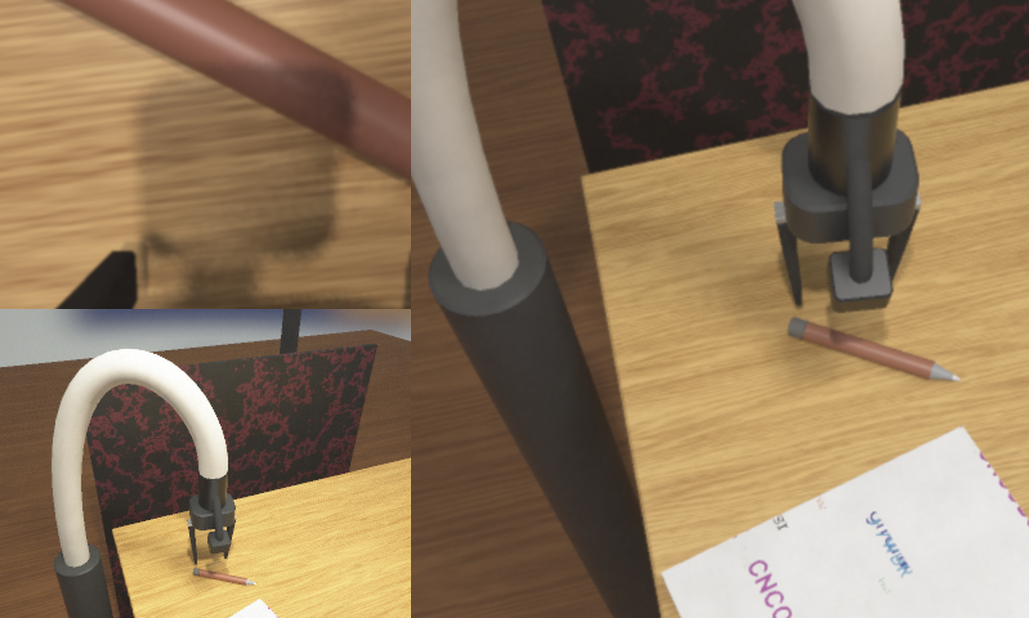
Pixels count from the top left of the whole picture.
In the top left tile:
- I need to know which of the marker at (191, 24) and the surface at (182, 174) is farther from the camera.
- The surface at (182, 174)
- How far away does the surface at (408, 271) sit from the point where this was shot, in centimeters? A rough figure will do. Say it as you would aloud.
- Eleven centimetres
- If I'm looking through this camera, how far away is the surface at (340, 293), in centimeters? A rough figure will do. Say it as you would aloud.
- Eleven centimetres
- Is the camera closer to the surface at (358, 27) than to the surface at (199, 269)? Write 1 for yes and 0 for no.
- 1
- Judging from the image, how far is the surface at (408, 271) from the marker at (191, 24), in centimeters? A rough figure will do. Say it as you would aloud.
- Seven centimetres
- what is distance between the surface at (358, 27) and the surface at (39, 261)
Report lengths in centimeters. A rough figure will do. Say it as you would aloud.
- Eight centimetres
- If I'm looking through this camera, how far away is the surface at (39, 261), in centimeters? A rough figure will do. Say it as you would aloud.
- Twelve centimetres
